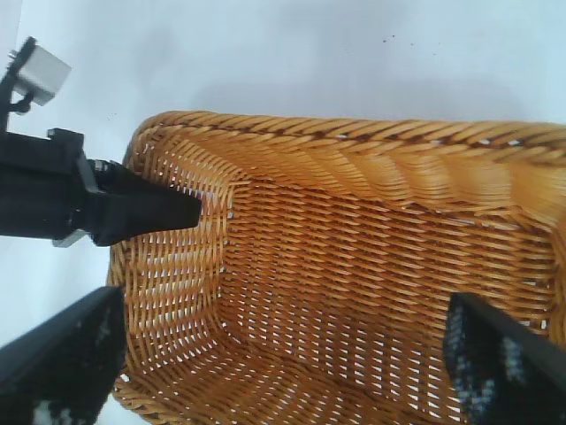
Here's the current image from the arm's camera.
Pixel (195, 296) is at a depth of 31.5 centimetres.
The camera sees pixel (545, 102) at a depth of 24.0 centimetres.
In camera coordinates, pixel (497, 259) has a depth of 24.5 centimetres.
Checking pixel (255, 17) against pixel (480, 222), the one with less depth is pixel (480, 222).
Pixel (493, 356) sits 9.8 centimetres from the camera.
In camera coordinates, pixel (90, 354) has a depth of 10.1 centimetres.
